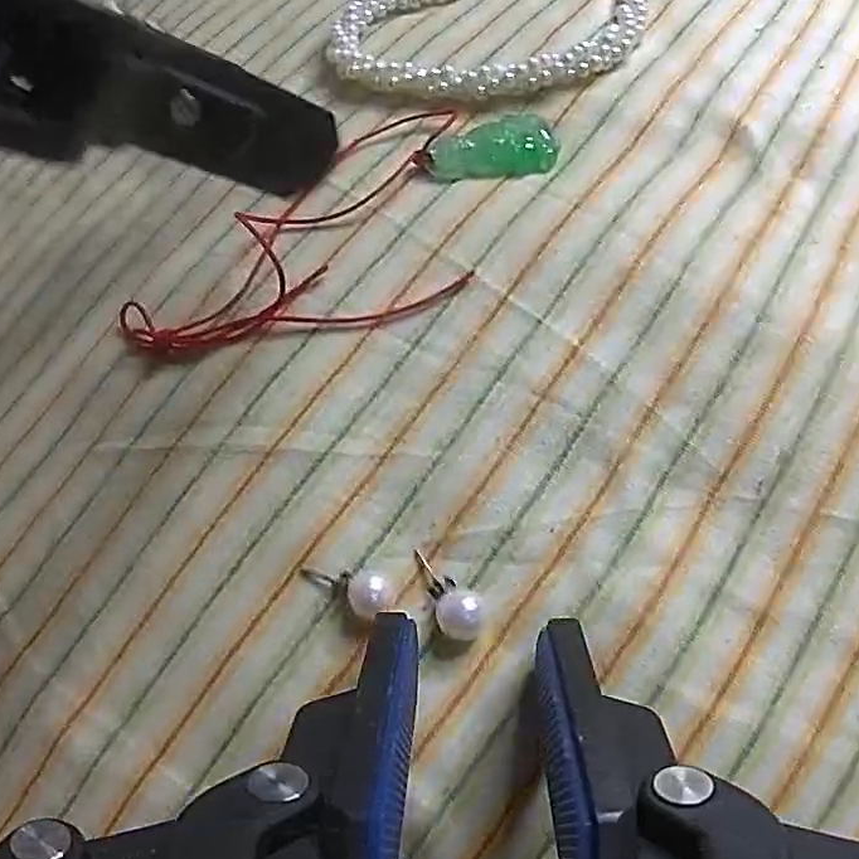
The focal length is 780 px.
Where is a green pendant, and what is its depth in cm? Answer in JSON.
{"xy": [517, 145], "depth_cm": 16.8}
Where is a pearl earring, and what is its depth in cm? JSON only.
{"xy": [460, 611], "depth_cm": 12.8}
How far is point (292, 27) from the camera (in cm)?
20.1
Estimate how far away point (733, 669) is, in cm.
12.2
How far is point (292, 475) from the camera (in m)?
0.14
